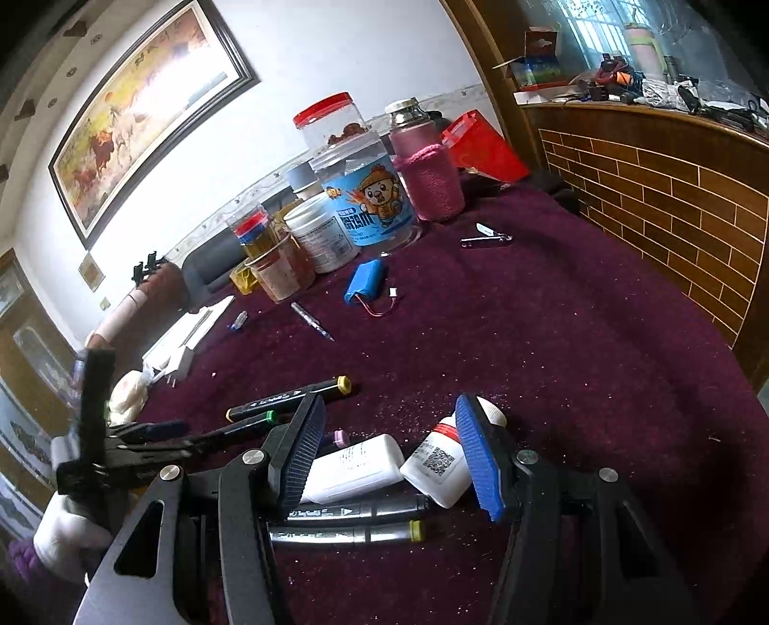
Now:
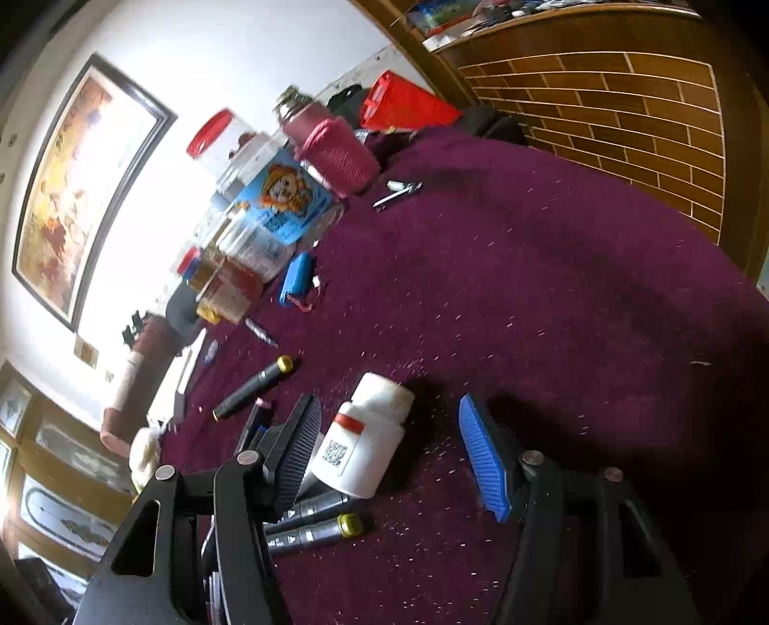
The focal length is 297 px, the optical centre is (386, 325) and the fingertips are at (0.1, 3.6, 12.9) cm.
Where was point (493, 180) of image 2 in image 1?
[585, 259]
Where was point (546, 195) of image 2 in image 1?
[627, 288]
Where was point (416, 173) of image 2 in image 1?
[507, 225]
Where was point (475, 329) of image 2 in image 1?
[557, 380]
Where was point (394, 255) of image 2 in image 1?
[482, 294]
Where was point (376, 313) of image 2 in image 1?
[459, 341]
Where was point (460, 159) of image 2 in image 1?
[557, 230]
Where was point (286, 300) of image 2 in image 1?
[352, 299]
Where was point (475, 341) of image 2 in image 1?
[556, 390]
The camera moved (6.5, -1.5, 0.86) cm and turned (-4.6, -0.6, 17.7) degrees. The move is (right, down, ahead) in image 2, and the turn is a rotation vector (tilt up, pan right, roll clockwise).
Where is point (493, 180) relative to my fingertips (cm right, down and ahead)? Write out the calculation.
Match in image 1: (585, 259)
Lens distortion: too large to triangulate
Depth by eye ≈ 19.4 cm
Right of the camera ≈ 8.1 cm
Down from the camera ≈ -11.0 cm
Offset = (right, down, depth) − fingertips = (8.1, -11.0, 19.4) − (0.1, 3.6, 12.9) = (8.0, -14.6, 6.5) cm
If I closed now, would that point be between the fingertips? no
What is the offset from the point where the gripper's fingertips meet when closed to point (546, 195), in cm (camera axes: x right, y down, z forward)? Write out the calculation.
Match in image 1: (627, 288)
Lens distortion: too large to triangulate
Depth by eye ≈ 15.3 cm
Right of the camera ≈ 10.0 cm
Down from the camera ≈ -8.1 cm
Offset = (right, down, depth) − fingertips = (10.0, -8.1, 15.3) − (0.1, 3.6, 12.9) = (9.9, -11.7, 2.4) cm
If I closed now, would that point be between the fingertips? no
